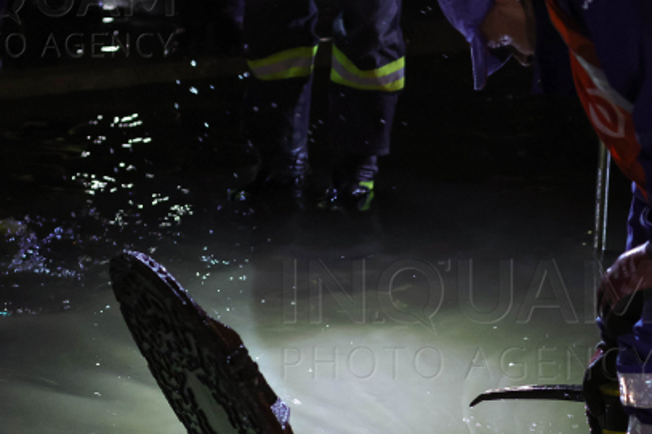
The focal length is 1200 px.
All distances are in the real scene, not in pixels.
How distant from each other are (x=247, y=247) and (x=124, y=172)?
0.86 m

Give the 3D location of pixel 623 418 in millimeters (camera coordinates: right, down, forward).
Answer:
(604, 409, 2365)

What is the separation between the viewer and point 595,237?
159 inches

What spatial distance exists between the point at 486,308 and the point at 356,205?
3.25 feet

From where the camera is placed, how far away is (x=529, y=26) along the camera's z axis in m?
2.06

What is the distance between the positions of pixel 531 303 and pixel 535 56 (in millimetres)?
1621

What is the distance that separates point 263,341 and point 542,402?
2.68 feet

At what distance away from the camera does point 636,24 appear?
5.85 feet

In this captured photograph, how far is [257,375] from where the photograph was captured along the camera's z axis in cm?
209

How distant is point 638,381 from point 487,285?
176 centimetres

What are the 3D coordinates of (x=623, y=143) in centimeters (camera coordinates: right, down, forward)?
(51, -13, 204)

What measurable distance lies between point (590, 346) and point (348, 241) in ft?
3.57

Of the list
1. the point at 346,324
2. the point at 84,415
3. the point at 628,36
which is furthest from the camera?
the point at 346,324

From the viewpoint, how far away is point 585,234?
4.13 m

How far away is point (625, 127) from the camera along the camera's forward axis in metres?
2.02

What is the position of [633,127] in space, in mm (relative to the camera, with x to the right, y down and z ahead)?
(509, -150, 1959)

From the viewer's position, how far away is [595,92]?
202 cm

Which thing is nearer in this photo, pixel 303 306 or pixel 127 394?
pixel 127 394

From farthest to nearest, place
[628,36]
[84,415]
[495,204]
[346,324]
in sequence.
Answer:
[495,204] > [346,324] > [84,415] > [628,36]

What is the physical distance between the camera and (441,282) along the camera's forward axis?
3786 mm

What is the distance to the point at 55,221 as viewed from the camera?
426cm

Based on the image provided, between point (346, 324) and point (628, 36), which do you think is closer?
point (628, 36)

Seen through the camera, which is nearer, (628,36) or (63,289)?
(628,36)
